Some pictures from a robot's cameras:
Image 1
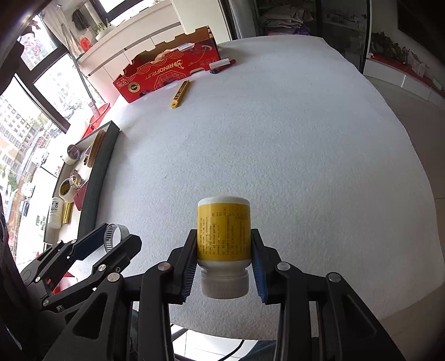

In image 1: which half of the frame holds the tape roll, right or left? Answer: Left.
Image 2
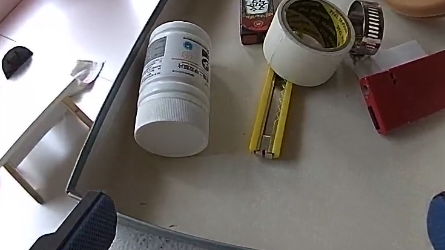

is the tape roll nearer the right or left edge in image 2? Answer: Right.
